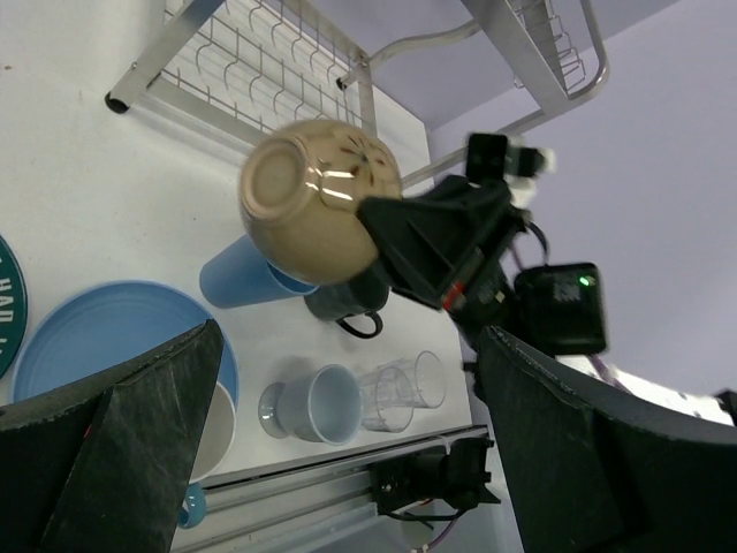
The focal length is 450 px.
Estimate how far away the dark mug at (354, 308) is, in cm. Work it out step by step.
True span ≈ 9.1 cm
Edge pixels: (325, 320), (387, 297)
Span in the image = sqrt((387 - 325)^2 + (320 - 297)^2) = 66 px
Depth = focal length * true span / span in the image = 450 * 9.1 / 66 = 62.0 cm
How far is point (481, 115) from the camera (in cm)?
105.6
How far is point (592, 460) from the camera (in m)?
0.07
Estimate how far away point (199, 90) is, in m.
0.57
